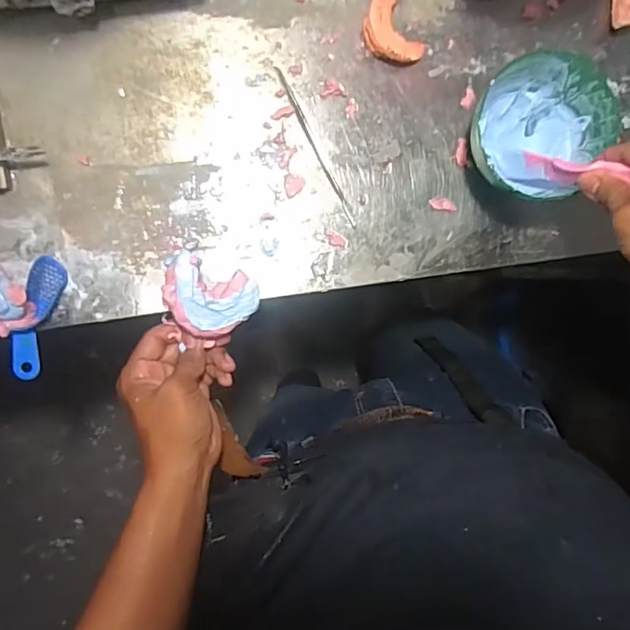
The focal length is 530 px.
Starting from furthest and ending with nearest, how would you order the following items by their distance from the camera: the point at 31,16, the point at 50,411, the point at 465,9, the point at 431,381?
the point at 50,411 → the point at 431,381 → the point at 465,9 → the point at 31,16

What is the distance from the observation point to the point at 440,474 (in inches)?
14.13

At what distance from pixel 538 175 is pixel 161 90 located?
1.110 feet

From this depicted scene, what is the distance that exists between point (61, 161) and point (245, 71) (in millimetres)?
181

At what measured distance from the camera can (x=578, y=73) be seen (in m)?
0.440

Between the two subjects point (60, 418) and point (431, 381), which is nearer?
point (431, 381)

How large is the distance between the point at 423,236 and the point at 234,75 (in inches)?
9.00

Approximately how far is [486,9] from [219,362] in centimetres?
41.5

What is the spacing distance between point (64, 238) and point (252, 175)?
17.6cm

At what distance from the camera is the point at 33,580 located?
50.87 inches

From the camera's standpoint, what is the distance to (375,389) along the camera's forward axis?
1.819ft

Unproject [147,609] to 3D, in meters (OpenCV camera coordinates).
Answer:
(-0.120, 0.212, 0.378)

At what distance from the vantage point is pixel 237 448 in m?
0.498

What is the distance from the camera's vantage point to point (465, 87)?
0.503m

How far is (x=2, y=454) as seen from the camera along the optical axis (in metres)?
1.277

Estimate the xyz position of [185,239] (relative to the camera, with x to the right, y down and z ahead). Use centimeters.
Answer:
(-11.8, -6.8, 47.8)

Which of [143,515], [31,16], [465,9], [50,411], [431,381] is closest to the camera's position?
[143,515]

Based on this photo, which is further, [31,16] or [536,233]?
[536,233]

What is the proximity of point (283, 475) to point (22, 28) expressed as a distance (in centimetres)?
44.1

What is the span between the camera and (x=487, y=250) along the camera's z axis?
517 mm

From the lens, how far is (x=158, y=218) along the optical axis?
47.2 centimetres

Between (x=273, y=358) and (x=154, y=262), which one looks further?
(x=273, y=358)

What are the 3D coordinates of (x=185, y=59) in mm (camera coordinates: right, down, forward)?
(-115, -226, 466)
